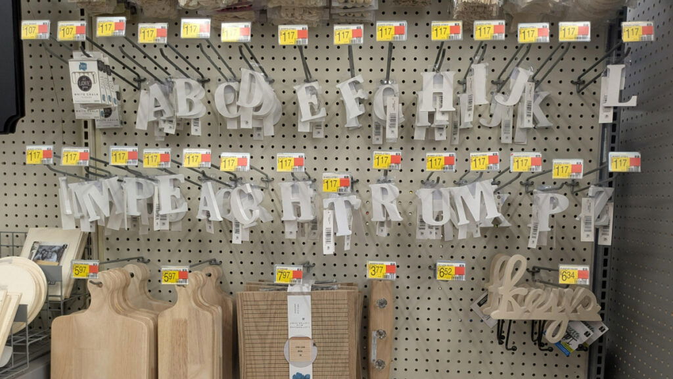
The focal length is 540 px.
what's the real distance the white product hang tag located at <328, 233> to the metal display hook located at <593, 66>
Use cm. 59.0
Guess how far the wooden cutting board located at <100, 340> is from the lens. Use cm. 102.5
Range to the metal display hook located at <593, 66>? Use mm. 1025
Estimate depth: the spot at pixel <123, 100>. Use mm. 1140
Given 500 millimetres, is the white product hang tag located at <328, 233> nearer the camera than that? Nope.
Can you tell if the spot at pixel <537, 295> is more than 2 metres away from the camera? Nope.
